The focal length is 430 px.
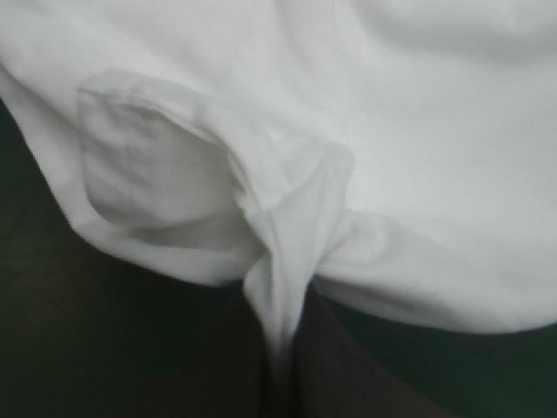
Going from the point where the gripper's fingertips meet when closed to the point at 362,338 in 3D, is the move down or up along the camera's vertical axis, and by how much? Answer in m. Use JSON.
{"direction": "down", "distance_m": 0.044}

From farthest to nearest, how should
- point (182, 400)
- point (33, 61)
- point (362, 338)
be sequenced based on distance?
1. point (362, 338)
2. point (33, 61)
3. point (182, 400)

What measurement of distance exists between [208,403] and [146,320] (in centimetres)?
15.5

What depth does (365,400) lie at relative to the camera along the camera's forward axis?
0.06m

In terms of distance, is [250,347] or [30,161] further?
[30,161]

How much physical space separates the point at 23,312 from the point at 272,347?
0.510ft

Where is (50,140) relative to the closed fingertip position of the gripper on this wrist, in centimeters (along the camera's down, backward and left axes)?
(-5.0, -5.4, 9.1)

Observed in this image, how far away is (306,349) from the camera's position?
7.8cm

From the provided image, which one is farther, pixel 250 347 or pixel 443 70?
pixel 443 70

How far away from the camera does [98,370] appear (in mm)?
205

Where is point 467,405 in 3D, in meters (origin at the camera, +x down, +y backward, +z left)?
(0.117, -0.233, -0.103)

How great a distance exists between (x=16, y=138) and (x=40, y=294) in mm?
70

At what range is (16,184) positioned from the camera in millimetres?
186

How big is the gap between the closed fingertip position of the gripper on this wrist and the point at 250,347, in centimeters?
4.2

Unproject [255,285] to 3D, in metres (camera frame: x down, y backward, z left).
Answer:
(0.024, -0.104, 0.005)

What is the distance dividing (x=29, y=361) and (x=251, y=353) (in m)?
0.17

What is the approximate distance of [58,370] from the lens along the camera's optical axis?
0.20 metres

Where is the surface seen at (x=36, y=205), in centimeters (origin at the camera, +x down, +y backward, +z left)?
(0.8, -18.9, 10.4)

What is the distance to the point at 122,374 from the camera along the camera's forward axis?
206 mm

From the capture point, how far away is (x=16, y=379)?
0.20 m

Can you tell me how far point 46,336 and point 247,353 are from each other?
0.535ft

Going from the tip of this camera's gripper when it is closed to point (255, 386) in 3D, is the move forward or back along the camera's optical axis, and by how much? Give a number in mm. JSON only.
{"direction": "back", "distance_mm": 53}

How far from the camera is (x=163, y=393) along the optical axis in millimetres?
64

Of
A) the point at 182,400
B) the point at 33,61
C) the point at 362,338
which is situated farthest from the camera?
the point at 362,338

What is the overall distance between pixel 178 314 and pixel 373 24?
15.9 centimetres

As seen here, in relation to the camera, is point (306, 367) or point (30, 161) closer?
point (306, 367)

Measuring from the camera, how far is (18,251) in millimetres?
191
